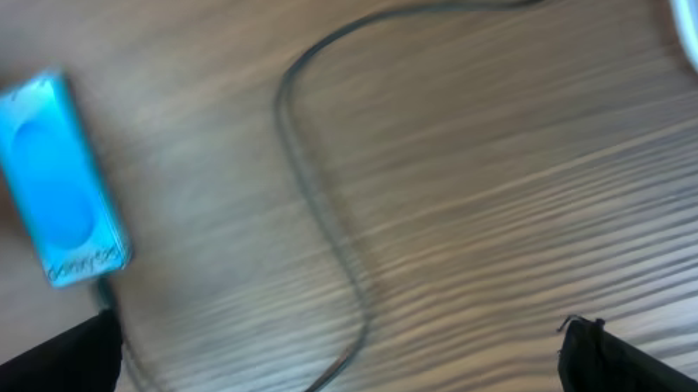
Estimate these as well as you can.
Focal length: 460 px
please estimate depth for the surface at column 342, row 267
312mm

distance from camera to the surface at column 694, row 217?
279mm

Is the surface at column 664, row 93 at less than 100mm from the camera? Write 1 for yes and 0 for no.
0

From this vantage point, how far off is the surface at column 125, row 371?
347mm

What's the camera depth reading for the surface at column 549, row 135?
281mm

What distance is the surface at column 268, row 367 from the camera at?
332mm

